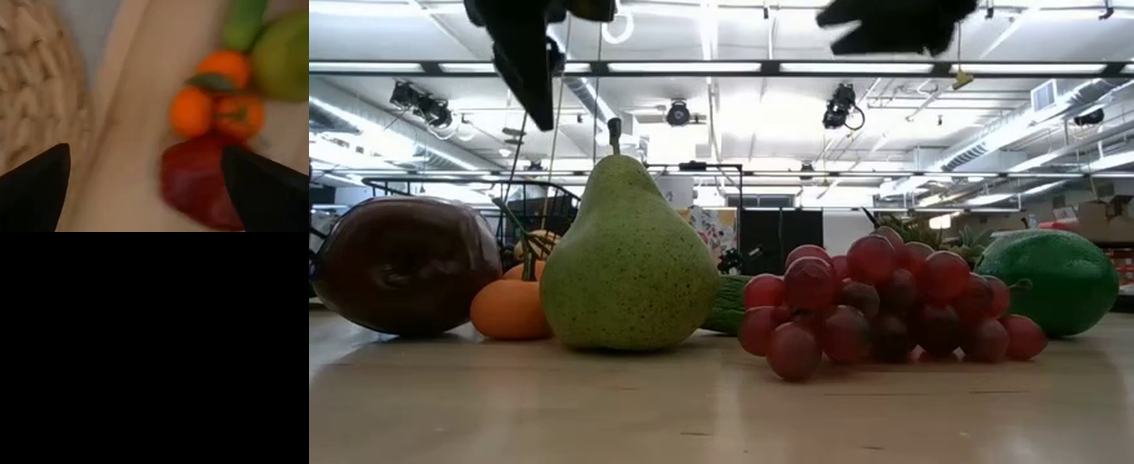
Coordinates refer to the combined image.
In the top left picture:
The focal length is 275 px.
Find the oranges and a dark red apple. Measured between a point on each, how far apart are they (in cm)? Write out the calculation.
Oranges: at (217, 103), depth ≈ 23.3 cm
Dark red apple: at (199, 185), depth ≈ 20.4 cm
Offset across the image ≈ 6.6 cm
Depth offset = 23.3 - 20.4 = 2.9 cm
Straight-line distance = √(offset across the image² + depth offset²) = √(6.6² + 2.9²) = 7.2 cm
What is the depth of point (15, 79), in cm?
24.9
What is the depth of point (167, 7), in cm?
25.7
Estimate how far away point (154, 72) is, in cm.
26.1
